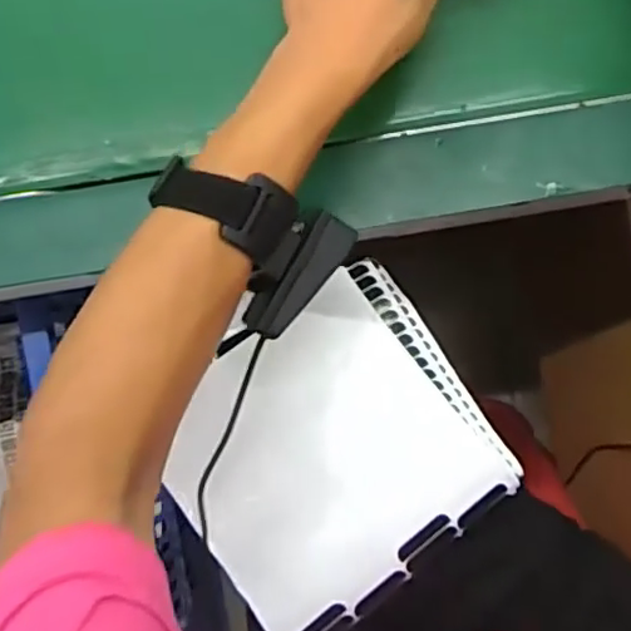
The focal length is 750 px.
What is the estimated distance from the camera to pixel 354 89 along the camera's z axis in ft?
1.141

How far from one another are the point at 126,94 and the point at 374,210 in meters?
2.170

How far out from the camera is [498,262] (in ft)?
3.861

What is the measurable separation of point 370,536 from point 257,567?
6.7 cm

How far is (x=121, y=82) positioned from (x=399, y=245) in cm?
145.6

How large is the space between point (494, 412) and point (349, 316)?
0.653m

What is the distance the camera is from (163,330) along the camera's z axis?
0.309 metres

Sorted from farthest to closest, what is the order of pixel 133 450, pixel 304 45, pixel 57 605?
pixel 304 45
pixel 133 450
pixel 57 605

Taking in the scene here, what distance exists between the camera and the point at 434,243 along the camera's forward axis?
3.911 feet

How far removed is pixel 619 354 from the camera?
764 millimetres

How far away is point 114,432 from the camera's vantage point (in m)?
0.296

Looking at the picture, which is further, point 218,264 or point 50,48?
point 50,48

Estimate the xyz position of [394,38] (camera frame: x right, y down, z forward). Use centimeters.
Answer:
(3.9, -13.6, 36.2)

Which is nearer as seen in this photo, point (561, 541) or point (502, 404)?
point (561, 541)

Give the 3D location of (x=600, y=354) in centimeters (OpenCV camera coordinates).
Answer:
(30.3, 4.1, 78.7)

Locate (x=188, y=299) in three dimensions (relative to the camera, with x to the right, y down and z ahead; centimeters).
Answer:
(-5.3, -0.7, 31.4)

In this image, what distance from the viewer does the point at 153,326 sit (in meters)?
0.307

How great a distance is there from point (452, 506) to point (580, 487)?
1.443ft

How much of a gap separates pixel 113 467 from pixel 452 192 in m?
0.246

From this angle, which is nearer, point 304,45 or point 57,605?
point 57,605

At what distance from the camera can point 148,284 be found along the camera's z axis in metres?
0.311

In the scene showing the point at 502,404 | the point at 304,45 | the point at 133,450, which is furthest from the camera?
the point at 502,404

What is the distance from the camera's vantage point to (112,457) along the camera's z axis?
0.296m
